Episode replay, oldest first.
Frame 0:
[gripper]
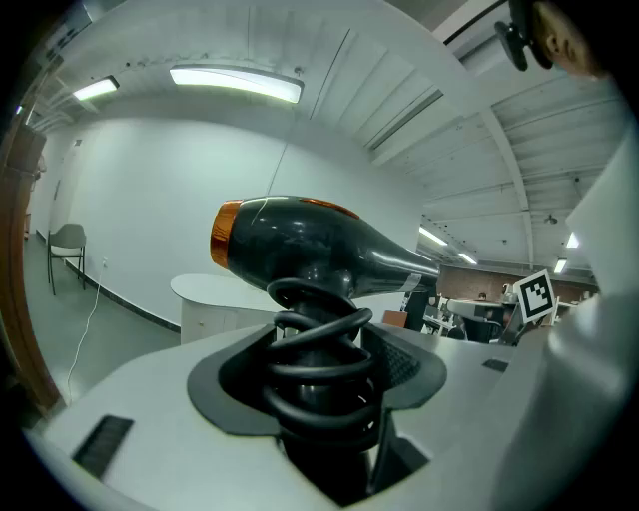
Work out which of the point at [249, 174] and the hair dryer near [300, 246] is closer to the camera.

the hair dryer near [300, 246]

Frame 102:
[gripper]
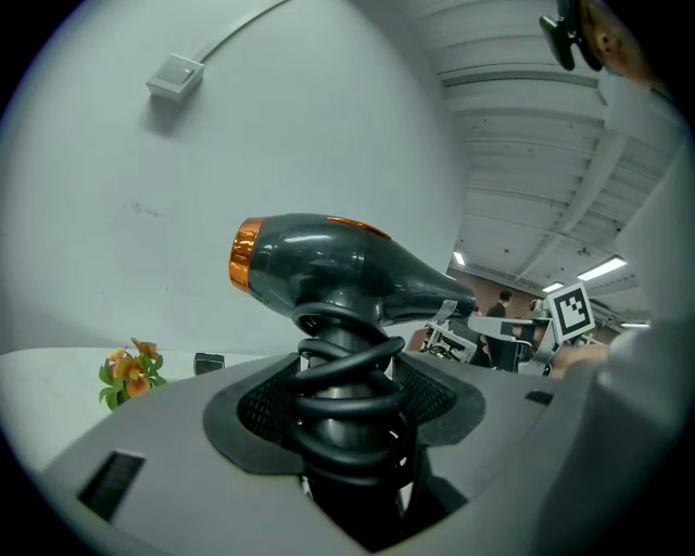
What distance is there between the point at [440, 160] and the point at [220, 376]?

about 49.8 in

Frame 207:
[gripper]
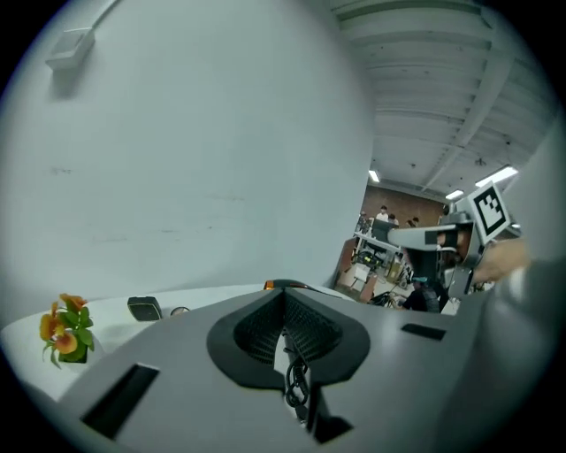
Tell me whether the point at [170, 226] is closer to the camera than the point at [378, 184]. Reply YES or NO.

YES

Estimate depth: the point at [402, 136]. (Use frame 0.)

about 45.3 in

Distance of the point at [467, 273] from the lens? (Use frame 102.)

about 183.1 in

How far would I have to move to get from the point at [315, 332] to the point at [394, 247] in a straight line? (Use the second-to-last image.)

about 3.2 in

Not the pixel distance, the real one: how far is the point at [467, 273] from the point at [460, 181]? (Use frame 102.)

about 179.7 in

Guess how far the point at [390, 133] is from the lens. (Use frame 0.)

about 49.4 in

